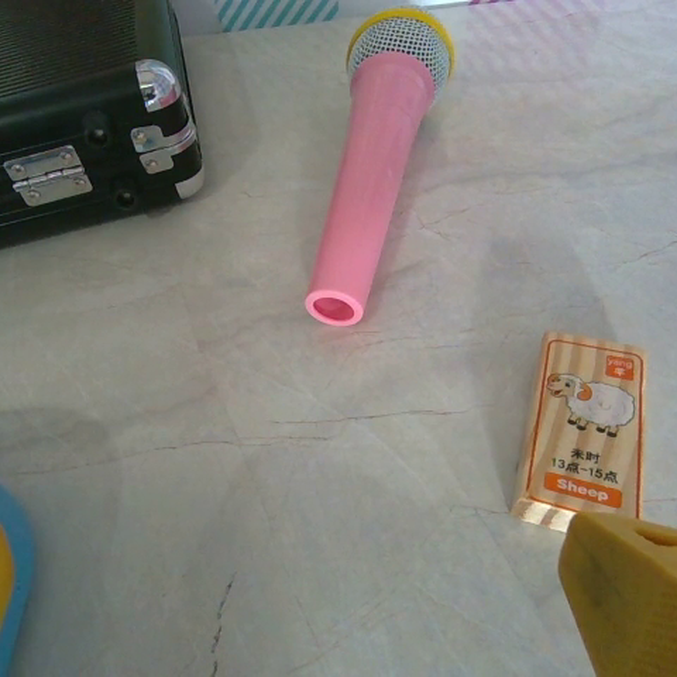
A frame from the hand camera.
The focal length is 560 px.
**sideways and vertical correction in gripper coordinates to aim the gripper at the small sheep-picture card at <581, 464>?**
To center the small sheep-picture card at <581, 464> on the tool axis, the gripper moves 0.081 m right and 0.024 m down.

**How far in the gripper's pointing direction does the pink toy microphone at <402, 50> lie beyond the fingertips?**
Approx. 0.218 m.

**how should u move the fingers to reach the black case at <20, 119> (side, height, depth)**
Travel 0.108 m left, 0.054 m up and 0.176 m forward.

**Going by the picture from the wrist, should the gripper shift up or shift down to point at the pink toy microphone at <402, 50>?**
Looks like up.

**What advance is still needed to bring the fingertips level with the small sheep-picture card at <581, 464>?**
0.051 m.

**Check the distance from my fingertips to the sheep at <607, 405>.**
0.115 m in a straight line.

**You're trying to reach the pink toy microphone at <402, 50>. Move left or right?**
Going by the photo, right.

